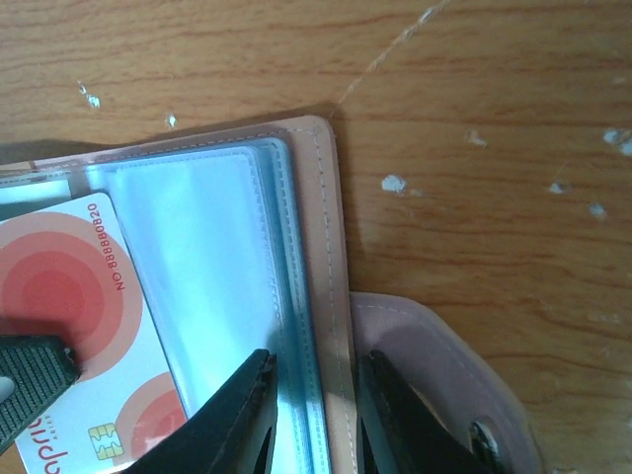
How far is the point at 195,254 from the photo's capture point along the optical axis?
3.85 inches

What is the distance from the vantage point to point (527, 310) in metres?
0.08

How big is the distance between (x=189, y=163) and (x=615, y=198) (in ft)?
0.28

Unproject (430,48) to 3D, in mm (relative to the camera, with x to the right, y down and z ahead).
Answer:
(22, -36, 73)

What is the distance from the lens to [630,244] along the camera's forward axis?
67 mm

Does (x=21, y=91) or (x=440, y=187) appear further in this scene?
(x=21, y=91)

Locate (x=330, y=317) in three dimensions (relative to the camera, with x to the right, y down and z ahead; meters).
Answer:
(0.003, 0.019, 0.092)

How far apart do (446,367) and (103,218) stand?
0.313 feet

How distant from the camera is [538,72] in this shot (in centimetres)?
6.7

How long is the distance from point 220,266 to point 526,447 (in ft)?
0.25

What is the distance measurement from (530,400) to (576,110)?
0.06 meters

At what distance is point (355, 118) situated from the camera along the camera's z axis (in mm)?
83

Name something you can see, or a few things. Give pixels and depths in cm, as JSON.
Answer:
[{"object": "red-and-white credit card", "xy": [69, 296], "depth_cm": 10.9}]

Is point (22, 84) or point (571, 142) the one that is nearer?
point (571, 142)

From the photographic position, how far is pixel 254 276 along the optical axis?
0.303 feet

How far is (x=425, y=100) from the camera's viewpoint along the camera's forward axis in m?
0.08

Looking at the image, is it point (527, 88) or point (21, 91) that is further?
point (21, 91)

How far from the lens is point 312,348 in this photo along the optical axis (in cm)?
9.4
